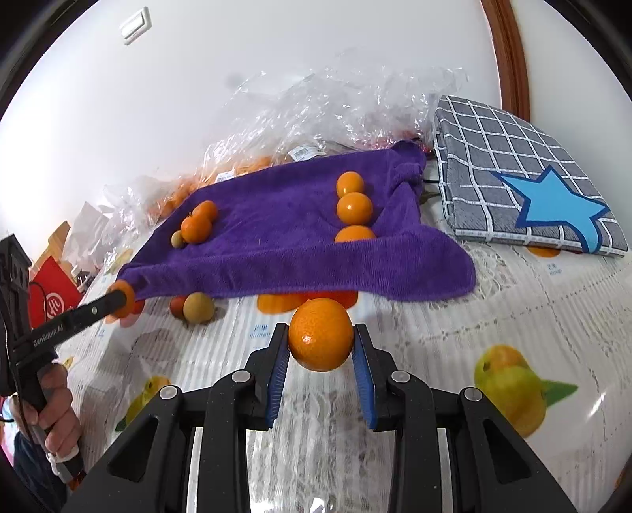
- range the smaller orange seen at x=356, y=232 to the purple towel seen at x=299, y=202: 136 mm
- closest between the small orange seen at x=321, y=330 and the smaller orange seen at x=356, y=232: The small orange
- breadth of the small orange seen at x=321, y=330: 30 mm
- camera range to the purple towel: 294 mm
